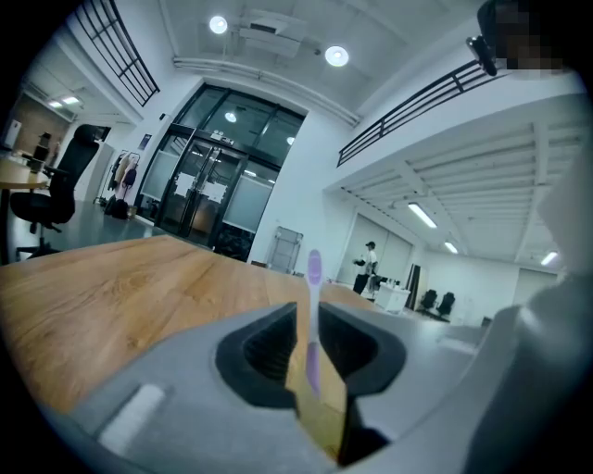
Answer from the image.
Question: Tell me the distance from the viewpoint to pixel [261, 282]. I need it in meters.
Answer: Around 0.408 meters.

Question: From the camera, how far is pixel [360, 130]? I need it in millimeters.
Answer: Somewhere near 2480 millimeters.

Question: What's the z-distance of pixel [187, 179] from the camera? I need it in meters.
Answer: Its depth is about 2.284 meters.

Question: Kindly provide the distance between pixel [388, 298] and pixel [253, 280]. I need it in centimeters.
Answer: Approximately 355.8 centimeters.

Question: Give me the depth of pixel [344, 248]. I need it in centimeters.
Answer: That's 305.4 centimeters.

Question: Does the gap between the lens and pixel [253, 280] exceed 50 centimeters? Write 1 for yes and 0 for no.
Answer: 0

